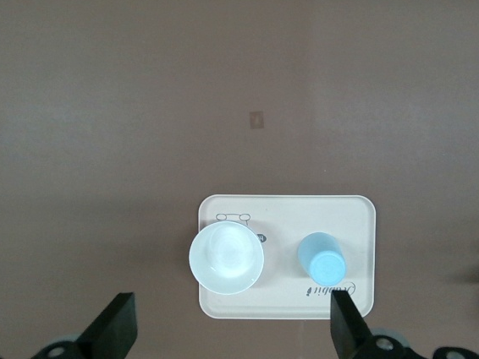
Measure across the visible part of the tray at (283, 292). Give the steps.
Physical span ≈ 22.0 cm
Edges: (286, 195), (286, 318)
Span in the image = 318 - 195 = 123 px
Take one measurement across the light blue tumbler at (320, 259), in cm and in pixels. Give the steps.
Physical span ≈ 6.2 cm
Edges: (304, 268), (340, 250)
Span in the image = sqrt((340 - 304)^2 + (268 - 250)^2) = 40 px
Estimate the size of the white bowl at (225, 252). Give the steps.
Physical span ≈ 12.0 cm
Edges: (189, 257), (263, 257)
Span in the image = 263 - 189 = 74 px
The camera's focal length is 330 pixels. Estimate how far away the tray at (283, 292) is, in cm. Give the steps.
Depth = focal length * physical span / span in the image = 330 * 22.0 / 123 = 59.0 cm
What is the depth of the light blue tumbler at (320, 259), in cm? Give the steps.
Depth = focal length * physical span / span in the image = 330 * 6.2 / 40 = 51.1 cm
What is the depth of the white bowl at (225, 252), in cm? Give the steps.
Depth = focal length * physical span / span in the image = 330 * 12.0 / 74 = 53.5 cm
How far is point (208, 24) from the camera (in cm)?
56.0
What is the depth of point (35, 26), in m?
0.56
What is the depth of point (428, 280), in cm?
57.7
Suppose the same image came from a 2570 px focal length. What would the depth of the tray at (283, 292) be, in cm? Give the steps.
Depth = focal length * physical span / span in the image = 2570 * 22.0 / 123 = 459.7 cm
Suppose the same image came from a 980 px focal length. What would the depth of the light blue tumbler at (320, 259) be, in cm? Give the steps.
Depth = focal length * physical span / span in the image = 980 * 6.2 / 40 = 151.9 cm
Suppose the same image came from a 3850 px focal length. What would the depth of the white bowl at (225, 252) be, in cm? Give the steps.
Depth = focal length * physical span / span in the image = 3850 * 12.0 / 74 = 624.3 cm
